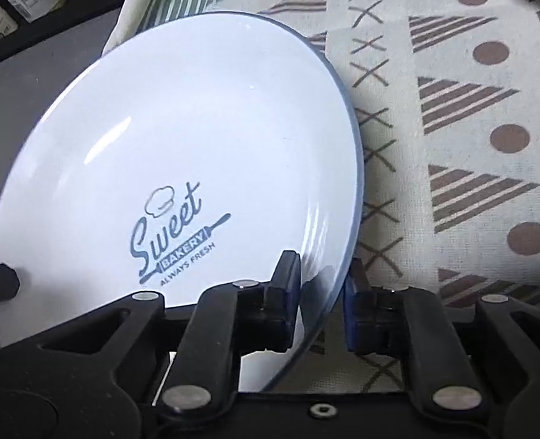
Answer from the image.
distance from camera to the patterned cloth at 408,37? approx. 8.4 in
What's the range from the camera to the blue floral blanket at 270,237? I can't spot any blue floral blanket.
